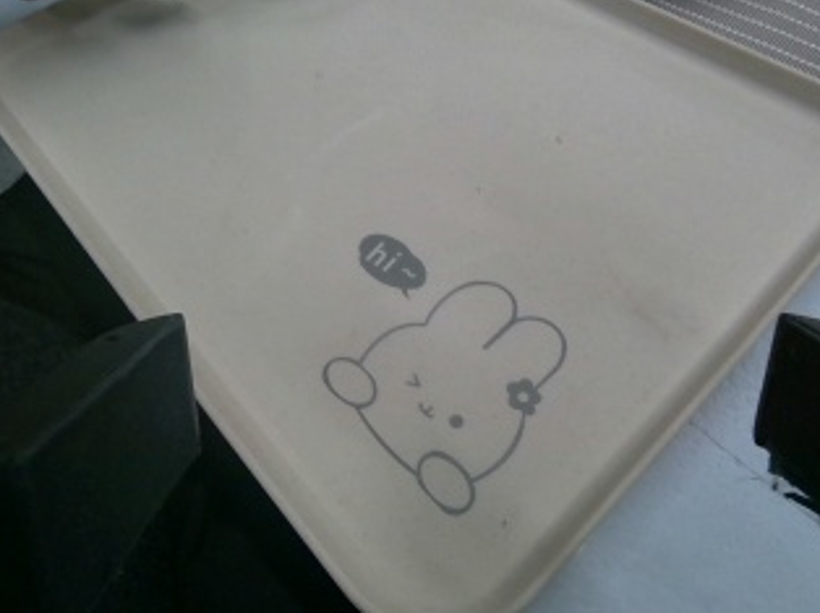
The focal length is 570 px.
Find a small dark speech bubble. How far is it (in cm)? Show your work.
Location: (393, 267)
Endpoints: (376, 279), (405, 249)
Size in pixels = sqrt((405 - 376)**2 + (279 - 249)**2) = 42 px
True size ~ 1.7 cm
Depth = focal length * true size / size in pixels = 570 * 1.7 / 42 = 23.1 cm
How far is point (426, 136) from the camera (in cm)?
25.4
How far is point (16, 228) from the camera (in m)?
0.330
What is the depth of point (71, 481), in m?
0.060
